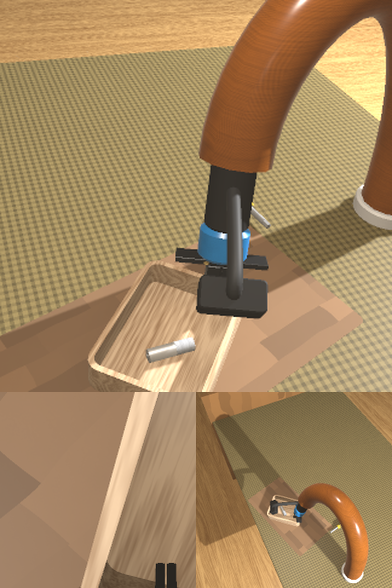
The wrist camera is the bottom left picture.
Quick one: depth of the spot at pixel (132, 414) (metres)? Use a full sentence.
The estimated depth of the spot at pixel (132, 414) from the camera is 0.088 metres.
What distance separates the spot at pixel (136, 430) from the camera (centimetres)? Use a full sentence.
The distance between the lens and the spot at pixel (136, 430) is 9.0 centimetres.
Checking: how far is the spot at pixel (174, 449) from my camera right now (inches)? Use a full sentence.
Along the camera's viewing axis, the spot at pixel (174, 449) is 4.7 inches out.
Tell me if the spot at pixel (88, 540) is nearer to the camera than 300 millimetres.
yes
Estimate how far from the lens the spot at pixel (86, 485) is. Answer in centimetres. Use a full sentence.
Relative to the camera, the spot at pixel (86, 485) sits at a depth of 13.7 centimetres.
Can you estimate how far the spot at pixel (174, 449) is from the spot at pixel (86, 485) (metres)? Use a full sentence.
The estimated distance from the spot at pixel (174, 449) to the spot at pixel (86, 485) is 0.040 metres.
